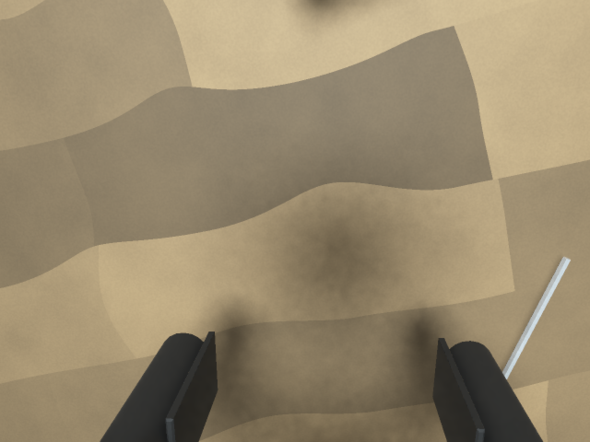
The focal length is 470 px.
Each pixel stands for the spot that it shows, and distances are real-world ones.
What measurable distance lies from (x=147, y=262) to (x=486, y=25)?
0.147 metres

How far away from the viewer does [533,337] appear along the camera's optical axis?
0.594ft

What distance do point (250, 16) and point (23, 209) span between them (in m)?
0.111

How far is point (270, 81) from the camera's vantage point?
0.160 m

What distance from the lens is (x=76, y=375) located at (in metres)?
0.202

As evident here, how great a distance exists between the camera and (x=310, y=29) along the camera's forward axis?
15.4 cm

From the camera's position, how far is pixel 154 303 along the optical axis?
18.9 cm

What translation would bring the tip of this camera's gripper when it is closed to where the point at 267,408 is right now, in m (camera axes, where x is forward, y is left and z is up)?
(0.071, 0.020, -0.040)

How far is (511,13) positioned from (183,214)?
13.1 centimetres

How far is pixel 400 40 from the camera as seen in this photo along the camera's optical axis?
15.3 cm

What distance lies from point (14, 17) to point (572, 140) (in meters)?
0.194

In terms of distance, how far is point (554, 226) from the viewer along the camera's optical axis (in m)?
0.167

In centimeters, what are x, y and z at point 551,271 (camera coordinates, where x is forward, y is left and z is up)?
(17.2, -9.7, -1.9)

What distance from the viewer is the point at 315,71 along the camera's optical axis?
15.8cm

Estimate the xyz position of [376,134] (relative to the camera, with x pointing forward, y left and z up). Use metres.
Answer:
(0.163, -0.029, 0.030)

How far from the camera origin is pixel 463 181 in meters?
0.165

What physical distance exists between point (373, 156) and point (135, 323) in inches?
4.55

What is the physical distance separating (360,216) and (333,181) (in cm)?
1.7

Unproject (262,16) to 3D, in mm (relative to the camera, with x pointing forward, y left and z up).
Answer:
(154, 11, 67)
